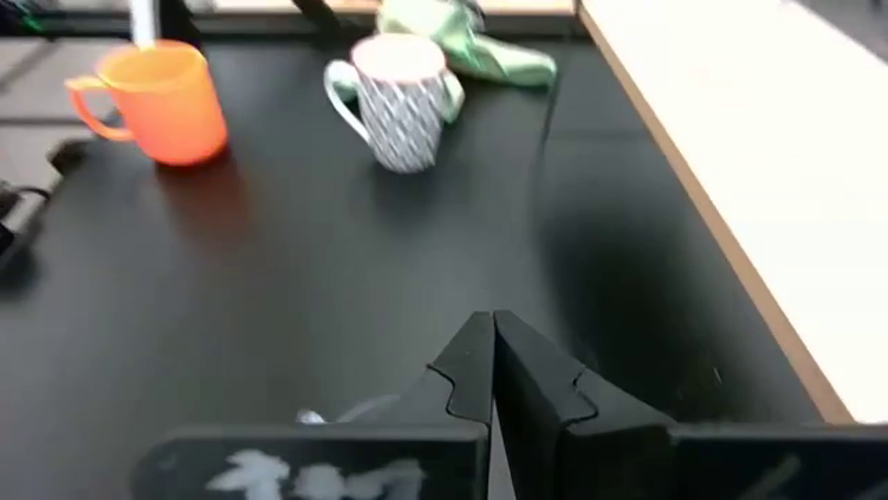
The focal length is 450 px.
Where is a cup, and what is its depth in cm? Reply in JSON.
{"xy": [403, 75], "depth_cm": 38.7}
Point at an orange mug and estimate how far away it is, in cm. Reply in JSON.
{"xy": [176, 132], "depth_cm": 42.5}
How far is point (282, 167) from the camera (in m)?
0.464
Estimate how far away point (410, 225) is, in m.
0.414
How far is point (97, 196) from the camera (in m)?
0.428
